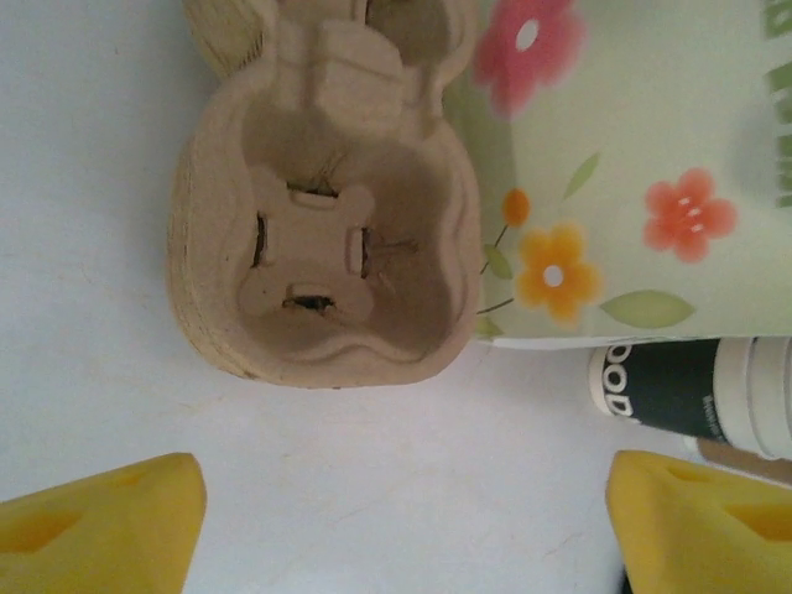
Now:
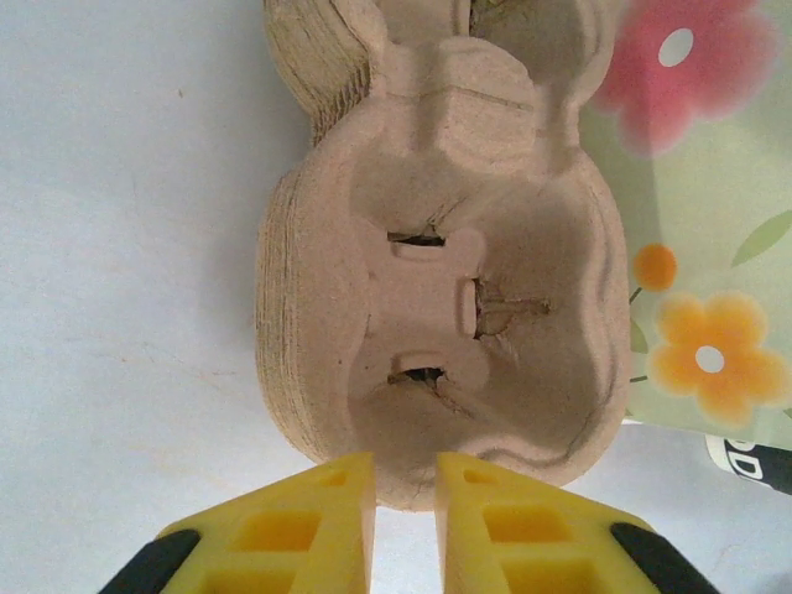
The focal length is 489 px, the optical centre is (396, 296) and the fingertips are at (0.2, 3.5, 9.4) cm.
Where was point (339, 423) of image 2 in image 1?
[224, 305]
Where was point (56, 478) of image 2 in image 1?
out of view
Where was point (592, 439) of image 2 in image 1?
[443, 347]
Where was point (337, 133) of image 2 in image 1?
[231, 82]
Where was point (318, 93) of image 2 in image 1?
[227, 61]
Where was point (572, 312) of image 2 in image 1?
[433, 249]
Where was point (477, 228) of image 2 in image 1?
[367, 186]
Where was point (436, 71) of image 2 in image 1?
[320, 44]
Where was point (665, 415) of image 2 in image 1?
[526, 327]
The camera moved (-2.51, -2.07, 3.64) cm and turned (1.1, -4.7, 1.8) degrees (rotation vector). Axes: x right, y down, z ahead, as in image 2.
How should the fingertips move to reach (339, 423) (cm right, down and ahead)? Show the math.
In image 1: (224, 305)
Lens distortion: small
With the camera's turn undone = (224, 305) rotated by (-1.1, 4.7, -1.8) degrees = (268, 319)
Disparity in y = 319 - 423 = -104 px
Pixels from centre = 319 - 296 = 23 px
Depth = (focal length * move down - pixels from centre * move ahead) / disparity = (489 * (-2.07) - 23 * 3.64) / (-104) = (-1012.23 - 83.72) / (-104) = -1095.95 / (-104) = 10.5 cm
Right of the camera = (x - centre x) * depth / focal length = (339 - 396) * 10.5 / 489 = -1.2 cm
Down from the camera = (y - centre y) * depth / focal length = (423 - 296) * 10.5 / 489 = 2.7 cm
From the fingertips = (right, down, depth) - fingertips = (-1.2, 2.7, 10.5) - (0.2, 3.5, 9.4) = (-1.4, -0.8, 1.1) cm
Would the fingertips close on that exact spot? maybe
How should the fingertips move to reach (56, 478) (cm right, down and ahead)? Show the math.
In image 1: out of view, so can't triangulate
Depth by eye: about 14.9 cm
Right of the camera: about -10.5 cm
Down from the camera: about 5.6 cm
From the fingertips = (right, down, depth) - fingertips = (-10.5, 5.6, 14.9) - (0.2, 3.5, 9.4) = (-10.7, 2.1, 5.5) cm
Would the fingertips close on that exact spot? no
